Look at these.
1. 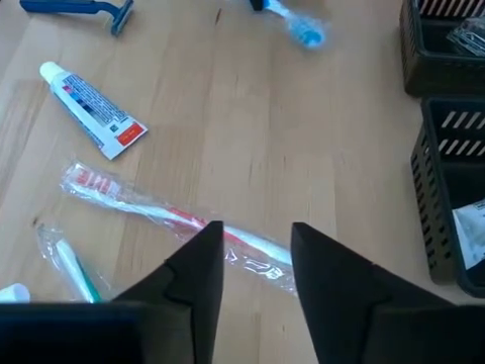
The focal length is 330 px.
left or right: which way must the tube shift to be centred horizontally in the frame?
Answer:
Right
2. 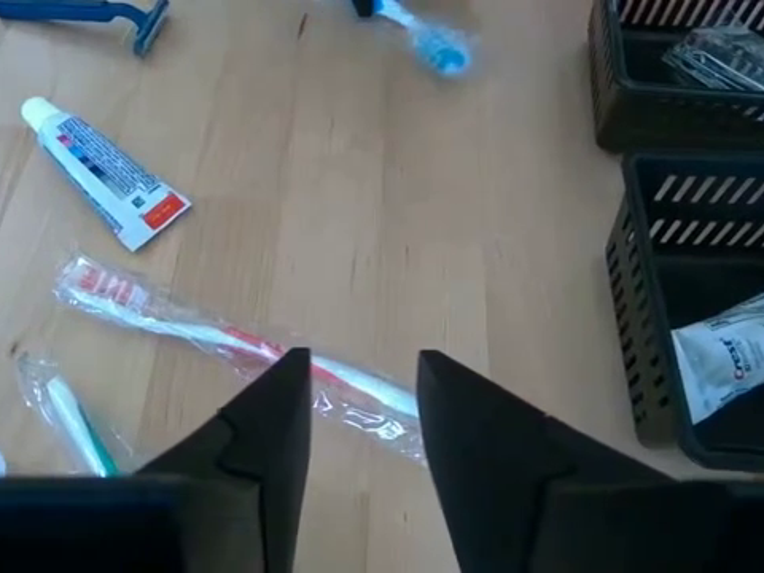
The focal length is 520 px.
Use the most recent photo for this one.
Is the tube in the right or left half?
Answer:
Left
